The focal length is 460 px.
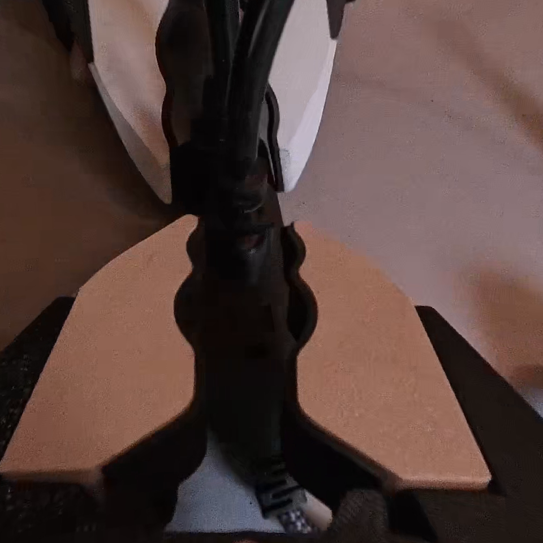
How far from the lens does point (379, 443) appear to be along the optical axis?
0.227 ft

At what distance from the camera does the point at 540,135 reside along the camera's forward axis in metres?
0.23

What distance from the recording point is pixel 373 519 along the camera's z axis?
0.06 m

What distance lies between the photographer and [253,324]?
14.7 cm

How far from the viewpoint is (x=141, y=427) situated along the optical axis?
69 mm

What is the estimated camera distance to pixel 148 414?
71mm

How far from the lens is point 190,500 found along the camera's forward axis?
0.536 ft

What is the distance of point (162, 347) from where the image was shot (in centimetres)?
8.3
